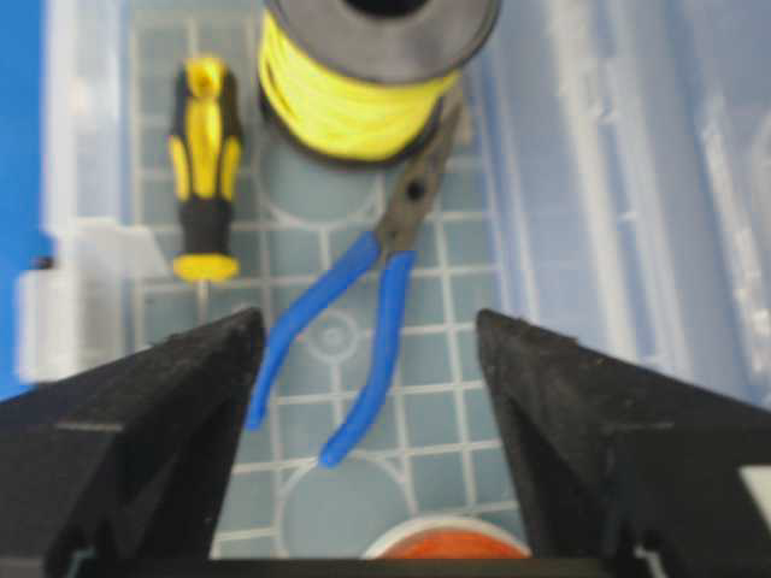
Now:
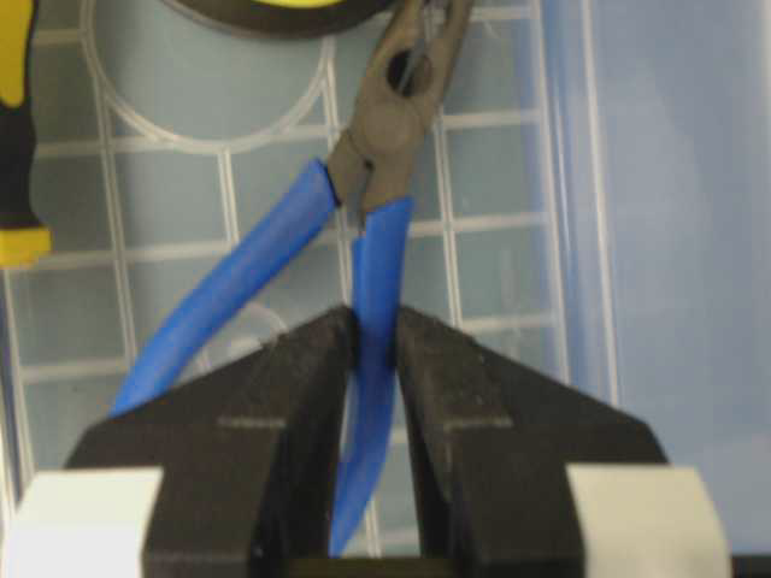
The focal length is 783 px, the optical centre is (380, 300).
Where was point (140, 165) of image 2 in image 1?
[279, 235]
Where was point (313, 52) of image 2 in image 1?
[371, 181]
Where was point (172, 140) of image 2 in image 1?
[297, 223]
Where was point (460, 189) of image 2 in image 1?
[450, 251]
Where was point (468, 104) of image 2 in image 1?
[452, 207]
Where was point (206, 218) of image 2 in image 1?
[313, 263]
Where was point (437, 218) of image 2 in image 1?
[437, 266]
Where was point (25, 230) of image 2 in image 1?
[230, 256]
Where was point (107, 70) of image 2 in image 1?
[265, 188]
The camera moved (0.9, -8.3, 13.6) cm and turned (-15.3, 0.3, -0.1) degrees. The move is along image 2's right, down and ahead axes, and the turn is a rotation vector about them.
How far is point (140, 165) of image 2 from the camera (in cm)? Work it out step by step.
Same point in image 1: (279, 235)
Lens distortion: small
With the camera's turn undone = (279, 235) rotated by (15.3, -0.3, 0.1) degrees = (269, 14)
Parallax in y = 14 - 165 = -151 px
Pixels from centre = 14 - 300 = -286 px
Depth = (focal length · move down - pixels from centre · move ahead) / parallax = (783 · (-8.3) - (-286) · 13.6) / (-151) = (-6498.9 - (-3889.6)) / (-151) = -2609.3 / (-151) = 17.3 cm
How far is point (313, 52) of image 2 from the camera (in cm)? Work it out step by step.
Same point in image 1: (371, 181)
Lens distortion: small
With the camera's turn undone = (371, 181) rotated by (15.3, -0.3, 0.1) degrees = (366, -48)
Parallax in y = -48 - 52 = -100 px
Pixels from centre = -48 - 300 = -348 px
Depth = (focal length · move down - pixels from centre · move ahead) / parallax = (783 · (-8.3) - (-348) · 13.6) / (-100) = (-6498.9 - (-4732.8)) / (-100) = -1766.1 / (-100) = 17.7 cm
